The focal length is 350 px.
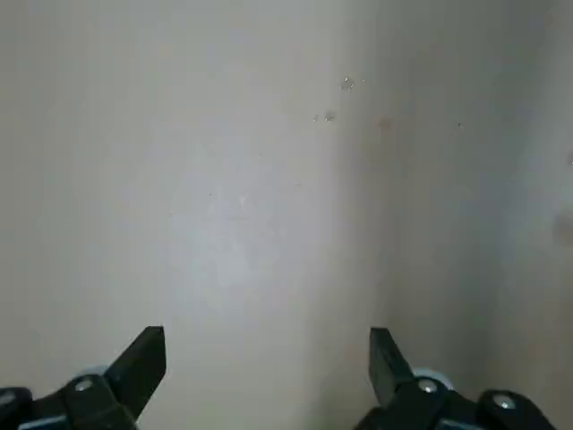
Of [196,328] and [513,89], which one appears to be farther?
[196,328]

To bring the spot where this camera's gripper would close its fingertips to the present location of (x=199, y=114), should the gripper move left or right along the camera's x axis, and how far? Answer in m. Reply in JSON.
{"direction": "left", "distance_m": 0.128}

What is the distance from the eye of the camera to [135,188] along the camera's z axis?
0.561 m

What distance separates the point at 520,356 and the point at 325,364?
336mm

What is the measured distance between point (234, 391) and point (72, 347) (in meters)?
0.306

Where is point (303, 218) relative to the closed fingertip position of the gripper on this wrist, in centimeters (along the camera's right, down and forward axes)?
(3.4, -5.4, 40.4)

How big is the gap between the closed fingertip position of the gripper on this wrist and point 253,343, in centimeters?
48.6

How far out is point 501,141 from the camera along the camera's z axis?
522 mm

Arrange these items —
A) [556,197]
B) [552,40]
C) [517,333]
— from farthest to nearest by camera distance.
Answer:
[517,333] → [556,197] → [552,40]

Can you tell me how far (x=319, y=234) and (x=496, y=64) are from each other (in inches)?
14.21

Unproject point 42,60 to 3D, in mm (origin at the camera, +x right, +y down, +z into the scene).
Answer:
(-374, -243, 525)

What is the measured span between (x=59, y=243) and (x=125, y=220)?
126 mm

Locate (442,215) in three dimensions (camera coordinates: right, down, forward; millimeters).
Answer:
(245, -7, 549)

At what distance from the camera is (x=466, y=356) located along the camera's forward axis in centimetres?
59.8

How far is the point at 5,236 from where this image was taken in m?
0.586

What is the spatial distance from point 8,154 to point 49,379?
0.413m

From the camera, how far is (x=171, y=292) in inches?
23.48

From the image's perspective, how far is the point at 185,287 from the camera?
593 mm

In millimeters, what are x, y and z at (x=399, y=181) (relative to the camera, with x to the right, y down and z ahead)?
(174, -60, 541)

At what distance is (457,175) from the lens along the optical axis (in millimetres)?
535

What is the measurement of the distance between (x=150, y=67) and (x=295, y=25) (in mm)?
226

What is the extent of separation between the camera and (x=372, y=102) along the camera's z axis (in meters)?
0.519

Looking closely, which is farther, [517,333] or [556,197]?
[517,333]

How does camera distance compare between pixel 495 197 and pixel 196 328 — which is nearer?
pixel 495 197

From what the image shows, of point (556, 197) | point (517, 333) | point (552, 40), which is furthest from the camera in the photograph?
point (517, 333)

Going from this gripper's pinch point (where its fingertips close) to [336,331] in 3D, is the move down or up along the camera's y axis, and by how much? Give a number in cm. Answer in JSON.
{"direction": "down", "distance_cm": 14.3}

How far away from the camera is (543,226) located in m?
0.546
